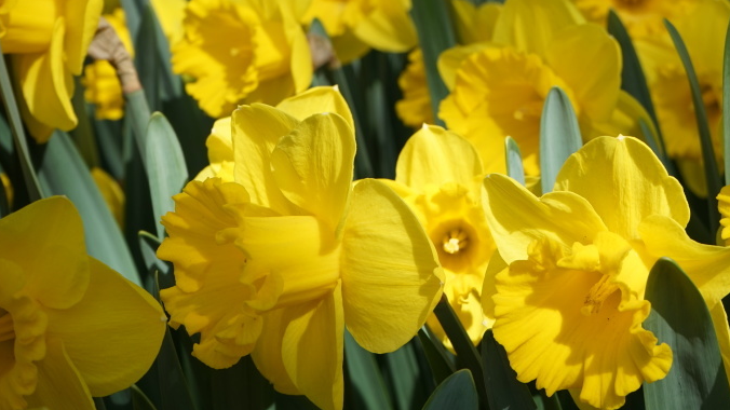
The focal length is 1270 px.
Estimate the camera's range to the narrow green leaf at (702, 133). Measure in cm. around 40.0 centimeters
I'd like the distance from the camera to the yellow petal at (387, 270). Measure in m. around 0.342 meters
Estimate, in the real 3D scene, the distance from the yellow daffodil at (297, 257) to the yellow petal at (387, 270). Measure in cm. around 2.4 centimeters
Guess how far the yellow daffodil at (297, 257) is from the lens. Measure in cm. around 34.1 centimeters
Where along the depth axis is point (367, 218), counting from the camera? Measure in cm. around 34.5 centimeters
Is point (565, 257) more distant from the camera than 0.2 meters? yes
